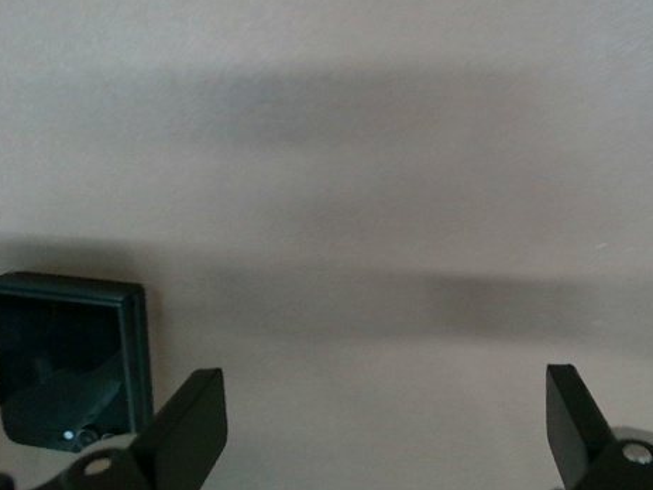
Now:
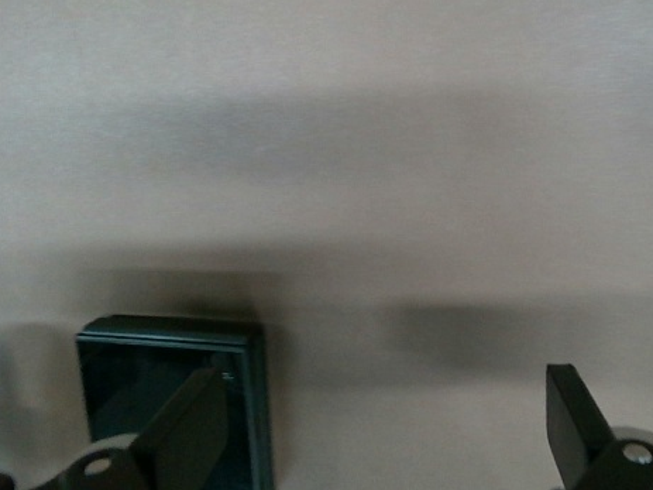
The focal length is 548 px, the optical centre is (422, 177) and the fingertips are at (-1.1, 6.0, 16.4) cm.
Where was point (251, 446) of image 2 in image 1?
[128, 388]
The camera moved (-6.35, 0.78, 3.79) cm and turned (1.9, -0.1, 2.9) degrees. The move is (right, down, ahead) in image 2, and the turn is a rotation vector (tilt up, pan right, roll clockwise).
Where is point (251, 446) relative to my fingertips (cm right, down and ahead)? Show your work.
Same point in image 1: (128, 388)
Lens distortion: small
Corrected for the turn = (128, 388) rotated by (-1.9, 0.1, -2.9) degrees = (137, 424)
Shift in x = 137 - 251 = -114 px
Pixels from centre = 137 - 422 = -285 px
Depth = (focal length × move right - pixels from centre × move ahead) / shift = (548 × (-6.35) - (-285) × 3.79) / (-114) = (-3479.8 - (-1080.15)) / (-114) = -2399.65 / (-114) = 21.0 cm
Right of the camera = (x - centre x) × depth / focal length = (251 - 422) × 21.0 / 548 = -6.6 cm
Down from the camera = (y - centre y) × depth / focal length = (446 - 177) × 21.0 / 548 = 10.3 cm
From the fingertips = (right, down, depth) - fingertips = (-6.6, 10.3, 21.0) - (-1.1, 6.0, 16.4) = (-5.5, 4.3, 4.6) cm
Would the fingertips close on that exact spot? no
